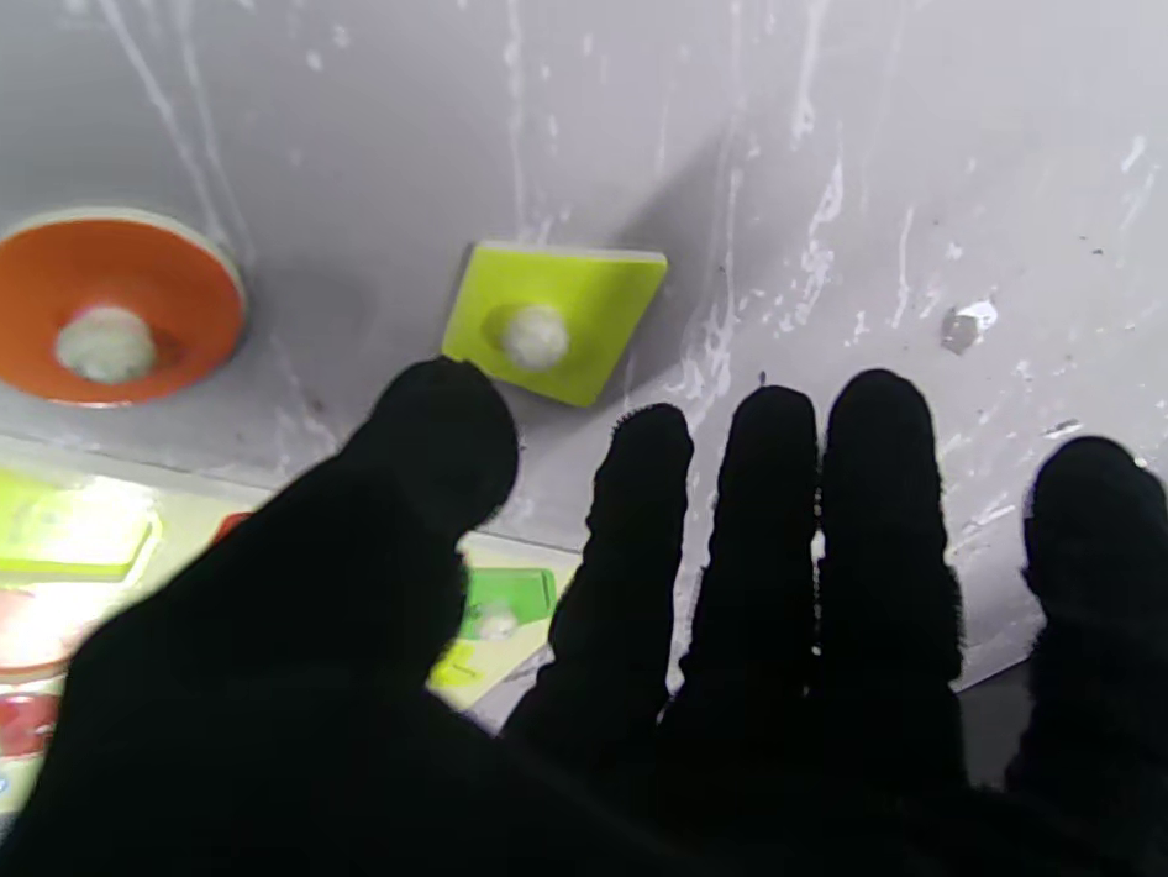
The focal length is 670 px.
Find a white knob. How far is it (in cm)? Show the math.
Pixel: (103, 341)
Edges: (106, 306), (106, 383)
Size in the image = 383 - 306 = 77 px
Real size ≈ 1.4 cm
Depth = focal length · real size / size in the image = 670 · 1.4 / 77 = 12.2 cm
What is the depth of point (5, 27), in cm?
9.1
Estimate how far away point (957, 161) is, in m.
0.145
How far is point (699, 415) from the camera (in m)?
0.187
